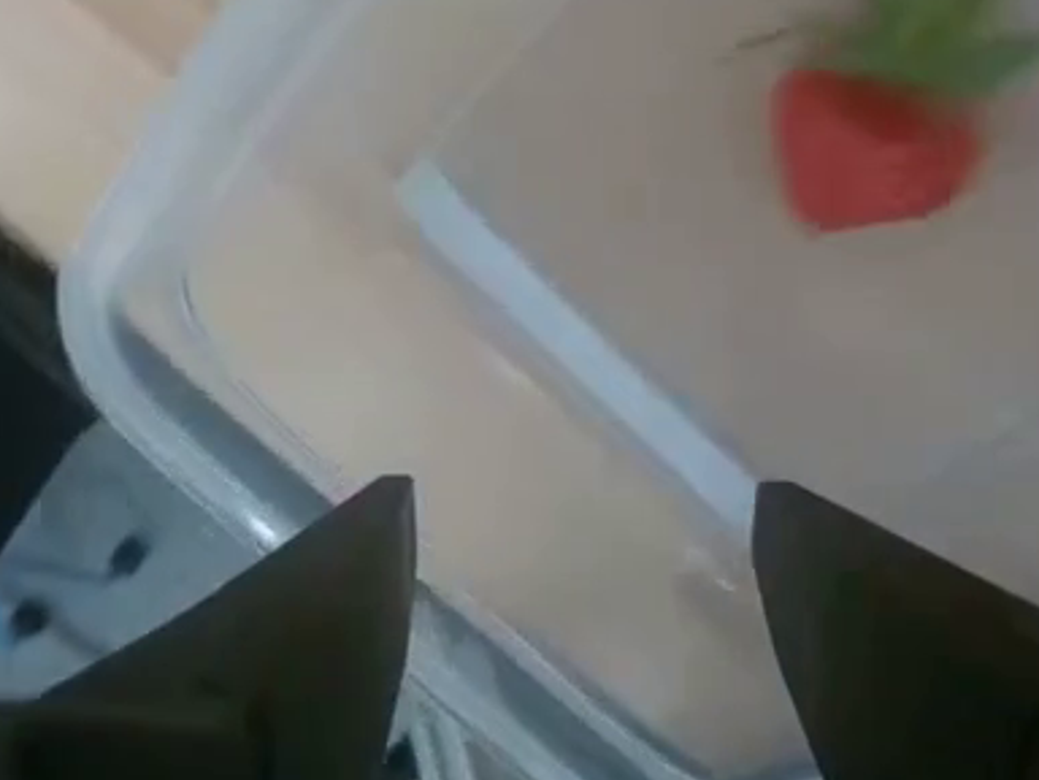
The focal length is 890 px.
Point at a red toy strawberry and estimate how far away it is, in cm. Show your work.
Pixel: (875, 128)
Edges: (842, 28), (978, 136)
Span in the image = √((978 − 842)² + (136 − 28)²) = 174 px
Actual span ≈ 3.1 cm
Distance = focal length × actual span ÷ span in the image = 890 × 3.1 ÷ 174 = 15.9 cm
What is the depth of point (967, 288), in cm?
16.7
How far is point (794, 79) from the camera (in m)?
0.156
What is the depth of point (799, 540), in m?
0.086
